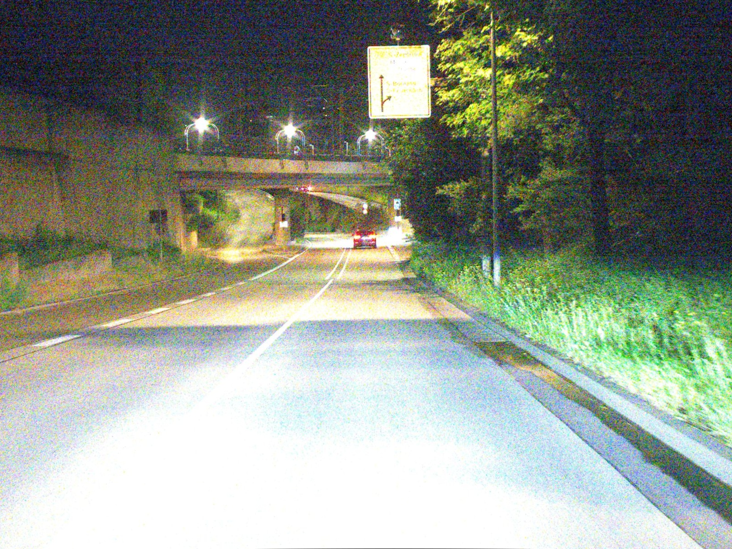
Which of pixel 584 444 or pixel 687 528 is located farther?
pixel 584 444

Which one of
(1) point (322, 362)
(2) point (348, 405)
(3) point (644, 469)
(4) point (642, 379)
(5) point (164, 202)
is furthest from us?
(5) point (164, 202)

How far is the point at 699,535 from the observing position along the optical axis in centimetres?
845

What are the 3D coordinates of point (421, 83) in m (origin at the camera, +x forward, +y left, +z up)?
(44.72, -1.57, 5.40)

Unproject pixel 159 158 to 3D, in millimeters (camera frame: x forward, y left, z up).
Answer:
(76647, 10062, 5604)

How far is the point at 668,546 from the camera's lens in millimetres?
8077

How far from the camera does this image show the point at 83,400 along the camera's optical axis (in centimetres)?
1547

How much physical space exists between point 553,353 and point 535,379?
2224mm

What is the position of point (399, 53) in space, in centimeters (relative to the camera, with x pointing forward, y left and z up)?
(4470, -96, 625)

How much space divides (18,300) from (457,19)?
1446 centimetres

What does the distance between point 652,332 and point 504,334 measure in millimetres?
8730

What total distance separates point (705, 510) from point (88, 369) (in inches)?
458

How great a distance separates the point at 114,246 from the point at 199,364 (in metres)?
38.3

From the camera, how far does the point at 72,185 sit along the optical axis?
59024mm

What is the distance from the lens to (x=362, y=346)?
78.6 feet

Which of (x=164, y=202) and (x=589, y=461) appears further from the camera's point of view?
(x=164, y=202)

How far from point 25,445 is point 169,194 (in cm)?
6722

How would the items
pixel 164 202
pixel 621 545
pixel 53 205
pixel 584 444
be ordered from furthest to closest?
pixel 164 202
pixel 53 205
pixel 584 444
pixel 621 545

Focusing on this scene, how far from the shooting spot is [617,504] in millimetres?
9408

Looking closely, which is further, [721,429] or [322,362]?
[322,362]

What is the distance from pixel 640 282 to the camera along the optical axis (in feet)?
83.1

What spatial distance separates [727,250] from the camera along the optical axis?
873 inches

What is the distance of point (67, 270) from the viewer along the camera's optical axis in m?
49.7
